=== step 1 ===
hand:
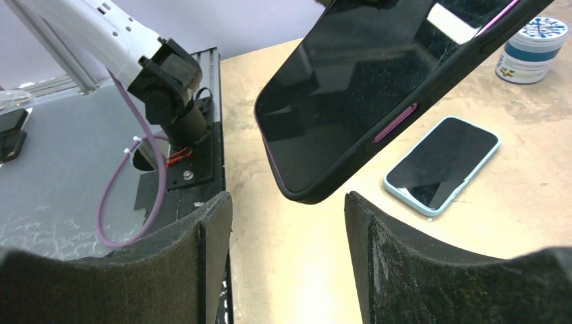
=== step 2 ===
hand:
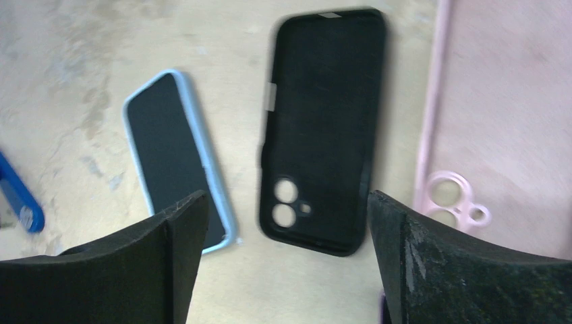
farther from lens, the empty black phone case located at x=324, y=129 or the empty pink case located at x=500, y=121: empty black phone case
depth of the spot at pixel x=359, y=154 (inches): 7
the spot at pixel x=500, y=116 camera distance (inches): 6
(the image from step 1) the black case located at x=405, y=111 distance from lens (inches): 4
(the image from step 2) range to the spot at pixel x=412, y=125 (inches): 7
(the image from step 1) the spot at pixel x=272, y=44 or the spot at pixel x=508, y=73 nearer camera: spot at pixel x=508, y=73
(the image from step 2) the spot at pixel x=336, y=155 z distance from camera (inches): 7
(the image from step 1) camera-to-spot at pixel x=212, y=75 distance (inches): 24
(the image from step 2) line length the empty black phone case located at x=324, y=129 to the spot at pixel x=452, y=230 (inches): 4
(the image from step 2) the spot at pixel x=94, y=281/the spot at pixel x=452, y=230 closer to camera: spot at pixel x=94, y=281
